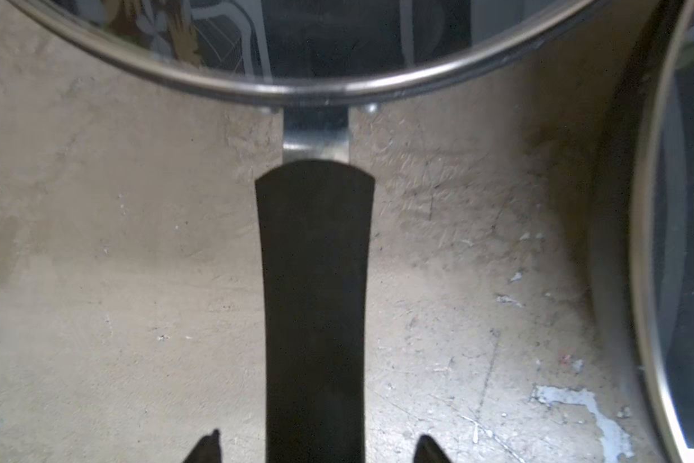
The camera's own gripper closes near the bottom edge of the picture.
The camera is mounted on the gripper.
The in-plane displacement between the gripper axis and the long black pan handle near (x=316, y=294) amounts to 0.1 cm left and 2.9 cm up.
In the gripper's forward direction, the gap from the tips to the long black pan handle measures 2.6 cm.
